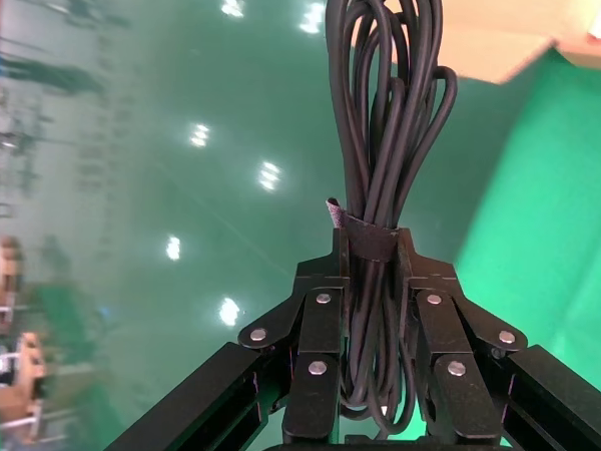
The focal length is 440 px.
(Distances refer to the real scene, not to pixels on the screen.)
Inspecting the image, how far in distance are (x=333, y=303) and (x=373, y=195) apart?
1.78 inches

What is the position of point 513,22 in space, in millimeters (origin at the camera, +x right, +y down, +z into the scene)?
(191, -183, 375)

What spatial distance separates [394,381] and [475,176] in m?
0.303

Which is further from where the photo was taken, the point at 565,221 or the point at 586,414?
the point at 565,221

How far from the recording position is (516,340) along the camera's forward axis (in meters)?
0.103

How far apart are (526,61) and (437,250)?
19.4cm

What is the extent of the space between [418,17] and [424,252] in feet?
1.103

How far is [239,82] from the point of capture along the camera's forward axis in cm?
71.1

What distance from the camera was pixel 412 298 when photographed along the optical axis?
0.409 feet

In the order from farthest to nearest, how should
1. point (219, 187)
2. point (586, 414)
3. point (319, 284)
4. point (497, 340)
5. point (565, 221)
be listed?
point (219, 187)
point (565, 221)
point (319, 284)
point (497, 340)
point (586, 414)

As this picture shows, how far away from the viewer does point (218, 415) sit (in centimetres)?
9.0

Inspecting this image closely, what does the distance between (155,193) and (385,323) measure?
0.860m

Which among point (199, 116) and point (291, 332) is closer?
point (291, 332)

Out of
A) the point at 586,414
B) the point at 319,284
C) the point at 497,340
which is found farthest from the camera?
the point at 319,284

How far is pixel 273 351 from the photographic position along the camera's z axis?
4.22 inches

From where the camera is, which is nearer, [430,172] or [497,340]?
[497,340]

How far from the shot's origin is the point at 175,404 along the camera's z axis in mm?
88

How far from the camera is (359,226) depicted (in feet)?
0.495

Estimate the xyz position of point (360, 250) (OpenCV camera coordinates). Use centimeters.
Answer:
(2.1, 0.9, 15.3)

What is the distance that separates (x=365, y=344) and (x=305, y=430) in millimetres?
81

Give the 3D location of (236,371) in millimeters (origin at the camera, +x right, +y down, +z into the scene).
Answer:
(-14, 32, 97)

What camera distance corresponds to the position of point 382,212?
150mm

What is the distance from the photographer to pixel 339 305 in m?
0.119
